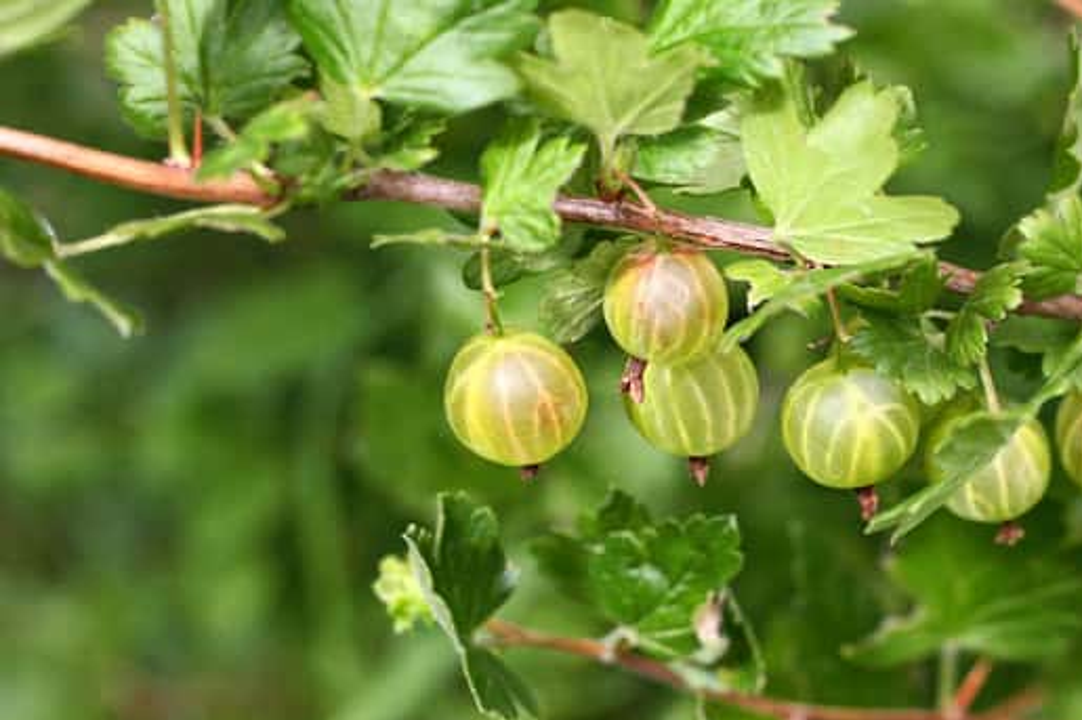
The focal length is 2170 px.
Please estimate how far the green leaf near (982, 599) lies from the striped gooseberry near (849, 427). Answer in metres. approx. 0.077 m
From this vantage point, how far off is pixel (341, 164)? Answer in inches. approx. 9.8 in
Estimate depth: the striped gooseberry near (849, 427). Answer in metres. approx. 0.249 m
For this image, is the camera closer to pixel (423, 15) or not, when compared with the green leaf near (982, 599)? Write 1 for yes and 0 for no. 1
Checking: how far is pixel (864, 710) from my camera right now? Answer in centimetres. approx. 32.9 cm
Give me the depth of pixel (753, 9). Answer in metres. approx. 0.243 m
